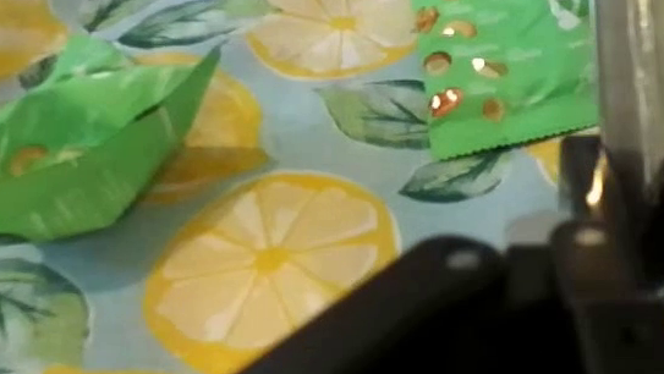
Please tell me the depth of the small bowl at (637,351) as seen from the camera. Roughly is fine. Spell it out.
not in frame
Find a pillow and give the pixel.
no pillow visible
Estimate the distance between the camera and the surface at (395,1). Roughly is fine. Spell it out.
thirty-eight centimetres
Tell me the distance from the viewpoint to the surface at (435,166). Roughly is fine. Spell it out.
thirty-two centimetres
